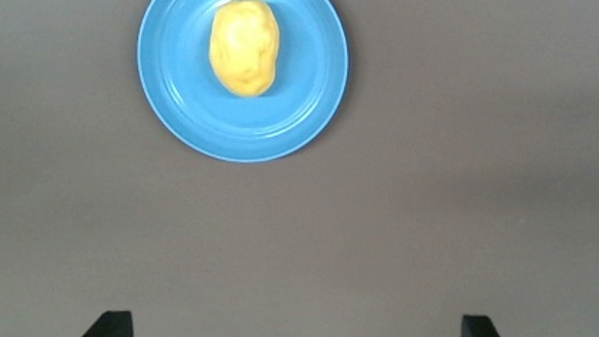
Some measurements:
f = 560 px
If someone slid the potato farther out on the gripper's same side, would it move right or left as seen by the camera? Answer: Left.
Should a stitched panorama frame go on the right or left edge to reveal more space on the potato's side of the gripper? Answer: Left.
